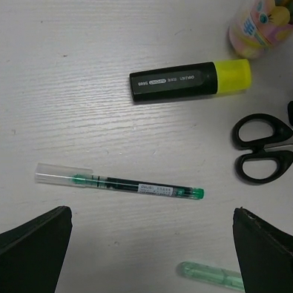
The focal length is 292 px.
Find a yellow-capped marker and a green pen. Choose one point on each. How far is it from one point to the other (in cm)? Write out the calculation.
Yellow-capped marker: pixel (188, 80), depth ≈ 24.4 cm
Green pen: pixel (119, 183), depth ≈ 24.5 cm
Offset across the image ≈ 10.4 cm
Depth offset = 24.5 − 24.4 = 0.1 cm
Distance = √(offset across the image² + depth offset²) = √(10.4² + 0.1²) = 10.4 cm
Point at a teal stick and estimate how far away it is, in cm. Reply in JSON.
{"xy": [212, 272], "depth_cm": 25.2}
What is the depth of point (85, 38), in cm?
24.0
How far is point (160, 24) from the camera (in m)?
0.25
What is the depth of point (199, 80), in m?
0.24
